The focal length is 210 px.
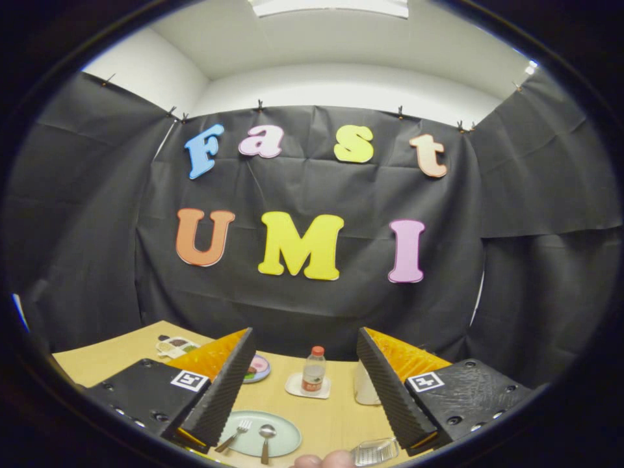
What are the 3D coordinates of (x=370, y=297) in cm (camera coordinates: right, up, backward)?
(24.0, -29.9, -80.5)

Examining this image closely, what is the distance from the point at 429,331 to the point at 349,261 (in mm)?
544

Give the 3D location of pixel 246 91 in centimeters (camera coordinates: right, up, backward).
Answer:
(-47.1, 119.6, -111.4)

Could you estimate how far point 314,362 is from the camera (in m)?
0.432

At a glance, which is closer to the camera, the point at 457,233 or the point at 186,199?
the point at 457,233

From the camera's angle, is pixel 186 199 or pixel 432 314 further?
pixel 186 199

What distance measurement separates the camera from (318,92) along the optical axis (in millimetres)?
1051

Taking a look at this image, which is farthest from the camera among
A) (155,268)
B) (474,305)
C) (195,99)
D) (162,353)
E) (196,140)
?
(195,99)

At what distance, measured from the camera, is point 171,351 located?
1.692ft

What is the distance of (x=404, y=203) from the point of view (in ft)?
2.867

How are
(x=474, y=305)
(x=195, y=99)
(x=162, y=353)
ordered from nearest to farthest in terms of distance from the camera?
1. (x=162, y=353)
2. (x=474, y=305)
3. (x=195, y=99)

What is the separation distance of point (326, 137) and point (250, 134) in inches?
16.24

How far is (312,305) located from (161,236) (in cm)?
84.2

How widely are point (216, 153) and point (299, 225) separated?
655 mm

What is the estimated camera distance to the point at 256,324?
0.819m

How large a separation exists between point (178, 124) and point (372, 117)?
125.2 centimetres

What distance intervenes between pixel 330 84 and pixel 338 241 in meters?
1.220

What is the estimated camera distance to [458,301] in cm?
72.8

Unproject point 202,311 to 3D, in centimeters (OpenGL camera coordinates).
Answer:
(-51.6, -41.4, -82.6)

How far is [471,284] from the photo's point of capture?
72.6cm

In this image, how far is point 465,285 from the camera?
2.408 feet

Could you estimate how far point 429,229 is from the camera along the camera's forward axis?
2.709ft

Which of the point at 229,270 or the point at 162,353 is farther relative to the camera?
the point at 229,270
